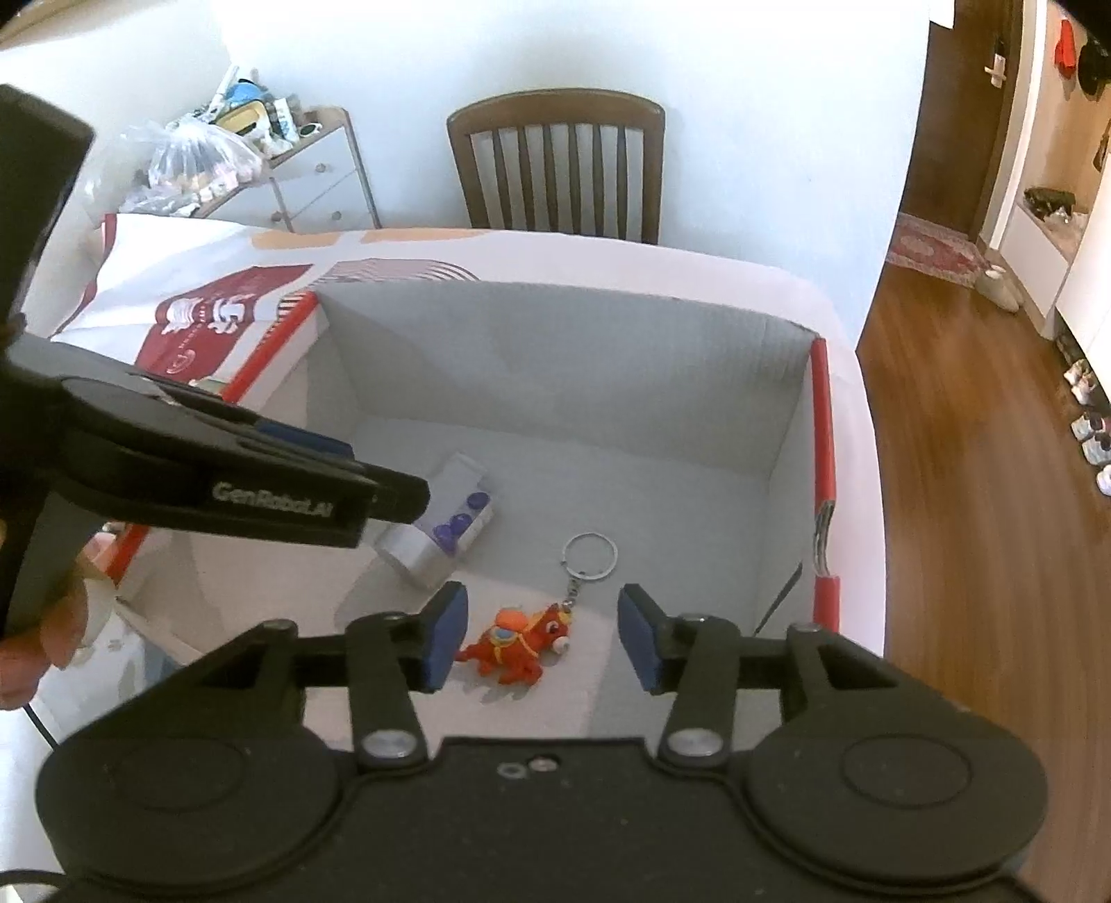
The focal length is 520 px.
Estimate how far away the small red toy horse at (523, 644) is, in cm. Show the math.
Physical span ≈ 2.9 cm
Endpoints: (495, 617), (540, 661)
Span in pixels = √((540 - 495)² + (661 - 617)²) = 63 px
Distance = focal length × physical span / span in pixels = 520 × 2.9 / 63 = 23.9 cm
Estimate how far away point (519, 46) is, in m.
0.785
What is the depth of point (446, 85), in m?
0.888
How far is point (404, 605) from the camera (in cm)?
26.0
